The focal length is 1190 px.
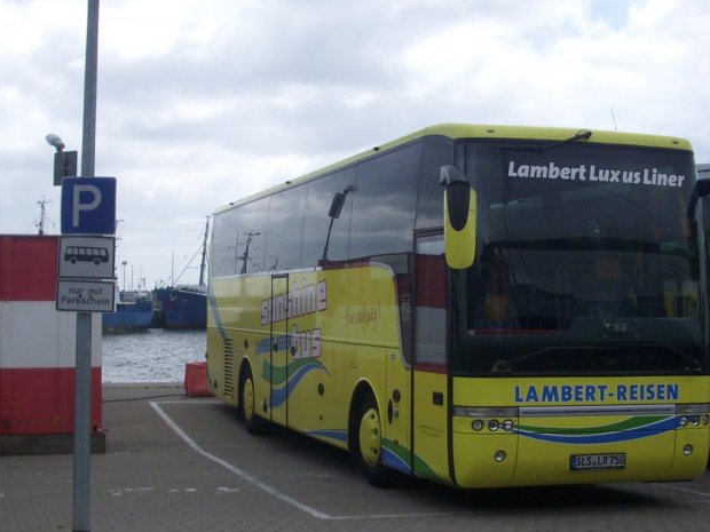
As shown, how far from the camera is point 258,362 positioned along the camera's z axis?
18.1m

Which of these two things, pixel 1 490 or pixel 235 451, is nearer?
pixel 1 490

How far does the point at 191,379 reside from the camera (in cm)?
2616

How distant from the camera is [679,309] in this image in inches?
438

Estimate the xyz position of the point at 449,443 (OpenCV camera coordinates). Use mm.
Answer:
(852, 1601, 10641)

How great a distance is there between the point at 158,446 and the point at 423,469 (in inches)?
254

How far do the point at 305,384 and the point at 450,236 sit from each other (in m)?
5.89

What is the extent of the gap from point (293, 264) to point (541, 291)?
6.08 metres

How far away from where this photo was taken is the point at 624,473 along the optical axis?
11.0 metres

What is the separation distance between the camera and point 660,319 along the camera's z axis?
11.0 metres

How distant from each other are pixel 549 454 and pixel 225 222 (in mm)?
11801

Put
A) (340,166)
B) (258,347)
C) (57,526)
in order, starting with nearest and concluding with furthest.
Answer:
(57,526), (340,166), (258,347)

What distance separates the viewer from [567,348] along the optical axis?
35.2 ft

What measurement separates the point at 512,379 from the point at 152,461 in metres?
6.12

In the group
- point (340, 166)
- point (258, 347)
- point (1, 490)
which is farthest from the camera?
point (258, 347)

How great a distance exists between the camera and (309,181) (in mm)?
15951

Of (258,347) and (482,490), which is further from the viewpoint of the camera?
(258,347)

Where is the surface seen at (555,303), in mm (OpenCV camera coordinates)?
(1825, 343, 10733)

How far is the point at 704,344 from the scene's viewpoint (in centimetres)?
1119

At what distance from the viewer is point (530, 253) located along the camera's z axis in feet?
35.2

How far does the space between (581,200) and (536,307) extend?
111 centimetres

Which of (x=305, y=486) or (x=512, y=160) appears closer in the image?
(x=512, y=160)

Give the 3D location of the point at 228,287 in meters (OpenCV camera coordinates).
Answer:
(-2.16, 0.37, 20.38)
